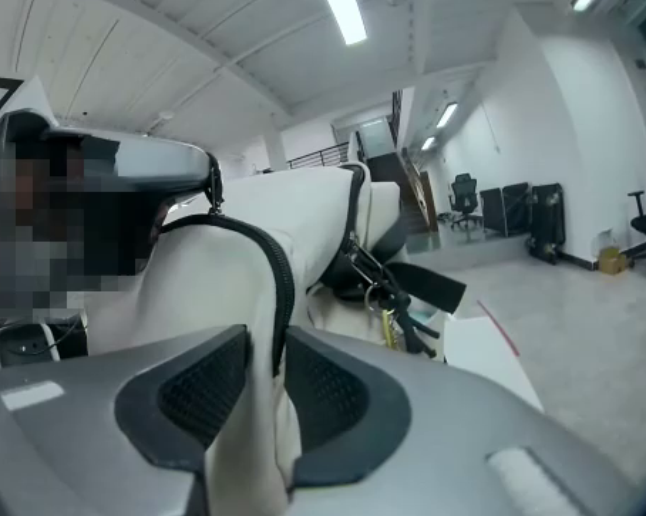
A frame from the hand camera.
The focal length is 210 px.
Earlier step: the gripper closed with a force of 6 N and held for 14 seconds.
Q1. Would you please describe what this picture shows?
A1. A gripper with dark textured pads is closed around pale fabric with dark zippers, in a white-walled room with office chairs and dark cases in the background.

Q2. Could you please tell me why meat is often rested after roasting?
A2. Resting lets the juices redistribute so the meat stays moist when it is sliced.

Q3. What depth would a depth sensor at the camera report for pixel (216,122)?
A3. 8.5 feet

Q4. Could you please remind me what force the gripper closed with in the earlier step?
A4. 6 N

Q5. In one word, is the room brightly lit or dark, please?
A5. Bright

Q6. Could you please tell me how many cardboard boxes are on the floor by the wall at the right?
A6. One box

